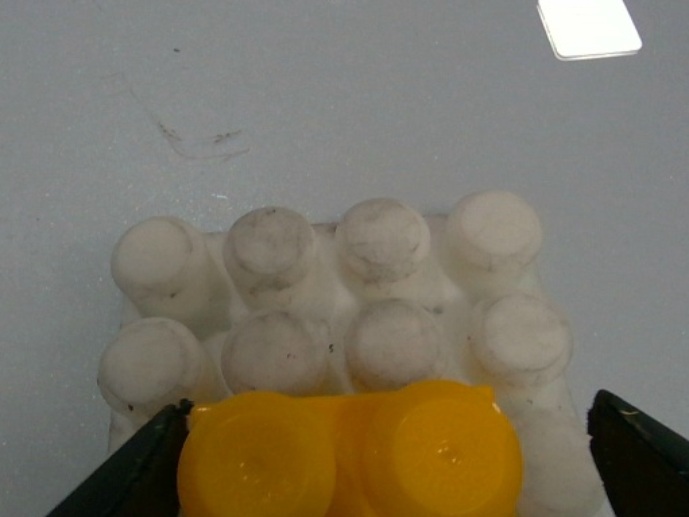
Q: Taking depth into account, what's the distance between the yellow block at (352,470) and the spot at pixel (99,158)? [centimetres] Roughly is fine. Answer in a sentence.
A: The Euclidean distance from the yellow block at (352,470) to the spot at pixel (99,158) measures 17 centimetres.
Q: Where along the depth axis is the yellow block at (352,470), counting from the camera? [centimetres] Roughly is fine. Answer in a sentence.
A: The camera depth at the yellow block at (352,470) is 9 centimetres.
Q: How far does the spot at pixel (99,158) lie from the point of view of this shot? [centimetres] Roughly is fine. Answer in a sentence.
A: The distance from the camera to the spot at pixel (99,158) is 20 centimetres.
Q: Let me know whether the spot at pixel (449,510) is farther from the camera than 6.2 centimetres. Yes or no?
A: Yes
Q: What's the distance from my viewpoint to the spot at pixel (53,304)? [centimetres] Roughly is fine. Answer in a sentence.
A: The distance between the lens and the spot at pixel (53,304) is 18 centimetres.
